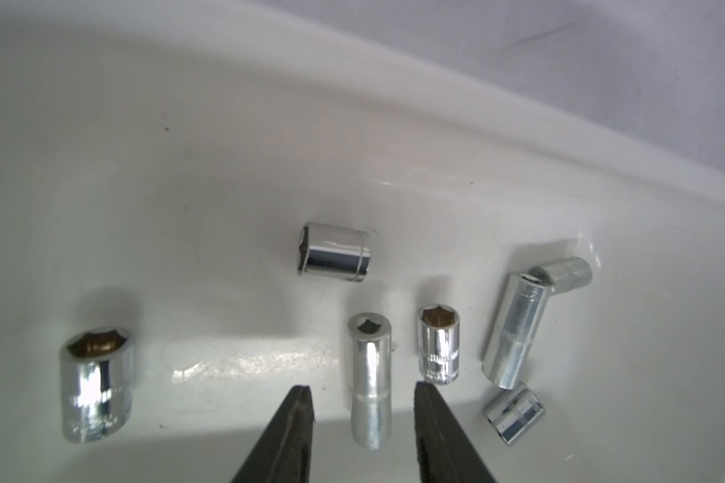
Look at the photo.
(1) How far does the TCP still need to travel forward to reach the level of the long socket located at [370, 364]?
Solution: 1.7 centimetres
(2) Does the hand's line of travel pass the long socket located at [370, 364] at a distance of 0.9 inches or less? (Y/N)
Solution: Y
